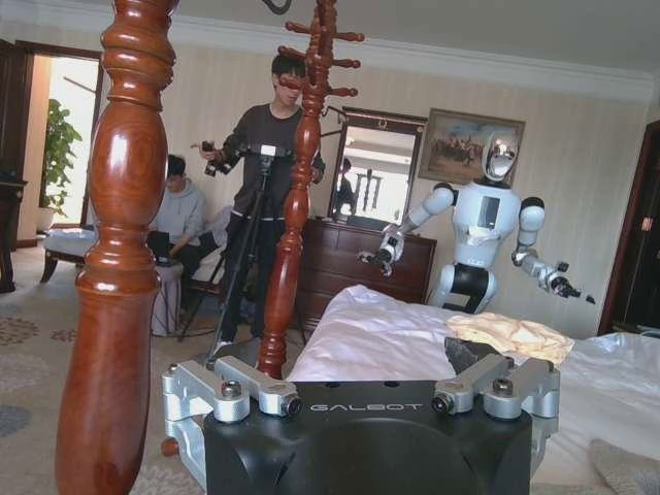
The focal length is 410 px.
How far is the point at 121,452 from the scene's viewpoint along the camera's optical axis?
47.5cm

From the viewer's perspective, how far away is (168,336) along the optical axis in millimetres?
2600

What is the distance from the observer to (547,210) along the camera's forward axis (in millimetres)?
3521

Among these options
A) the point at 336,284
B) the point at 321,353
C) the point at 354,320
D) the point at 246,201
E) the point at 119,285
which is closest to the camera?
the point at 119,285

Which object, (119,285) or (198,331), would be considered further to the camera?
(198,331)

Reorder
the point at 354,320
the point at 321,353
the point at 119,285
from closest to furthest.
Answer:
the point at 119,285 → the point at 321,353 → the point at 354,320

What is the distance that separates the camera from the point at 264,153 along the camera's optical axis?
2.103 metres

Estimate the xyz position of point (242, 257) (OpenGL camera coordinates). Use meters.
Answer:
(-0.473, -0.024, -2.152)

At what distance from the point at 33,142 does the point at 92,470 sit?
16.592ft

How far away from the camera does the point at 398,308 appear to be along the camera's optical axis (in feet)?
5.220

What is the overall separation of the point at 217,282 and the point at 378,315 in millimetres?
2057

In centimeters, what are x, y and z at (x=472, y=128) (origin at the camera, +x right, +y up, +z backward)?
(122.2, 108.2, -352.0)

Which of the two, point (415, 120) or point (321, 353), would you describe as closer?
point (321, 353)

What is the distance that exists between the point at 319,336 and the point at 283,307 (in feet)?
1.025

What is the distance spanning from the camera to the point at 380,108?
3.617 meters

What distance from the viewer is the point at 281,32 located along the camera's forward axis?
367.8cm

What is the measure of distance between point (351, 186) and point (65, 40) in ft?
10.305

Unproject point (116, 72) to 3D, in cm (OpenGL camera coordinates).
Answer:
(-22.6, 18.8, -42.0)

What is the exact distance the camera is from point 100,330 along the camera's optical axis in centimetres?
44.3

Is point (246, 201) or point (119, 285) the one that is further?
point (246, 201)

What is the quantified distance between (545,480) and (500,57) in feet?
12.036

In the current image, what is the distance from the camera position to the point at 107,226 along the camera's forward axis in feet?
1.446

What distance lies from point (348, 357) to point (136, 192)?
616 millimetres
